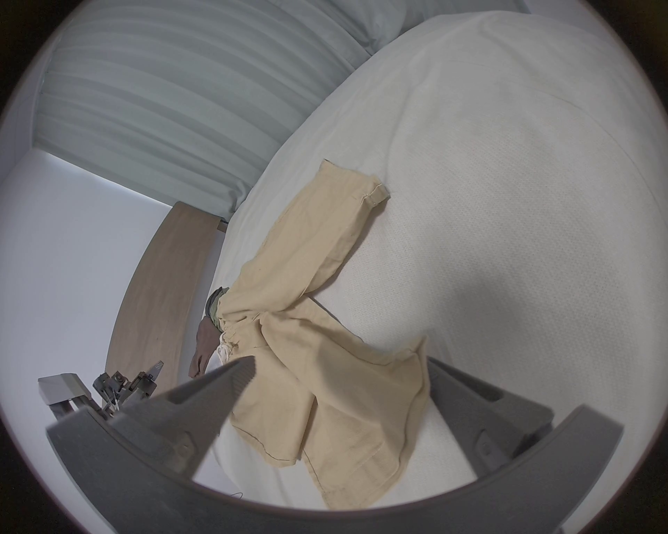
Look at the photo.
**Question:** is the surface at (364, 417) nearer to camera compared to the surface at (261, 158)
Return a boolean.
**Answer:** true

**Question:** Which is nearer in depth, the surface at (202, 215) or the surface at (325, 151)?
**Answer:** surface at (325, 151)

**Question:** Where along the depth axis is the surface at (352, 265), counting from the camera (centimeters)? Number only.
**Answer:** 18.0

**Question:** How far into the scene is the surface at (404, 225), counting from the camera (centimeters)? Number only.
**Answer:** 14.9

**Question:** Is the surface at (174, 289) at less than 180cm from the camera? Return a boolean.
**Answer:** true

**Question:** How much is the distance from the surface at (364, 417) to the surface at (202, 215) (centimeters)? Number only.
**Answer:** 157.3

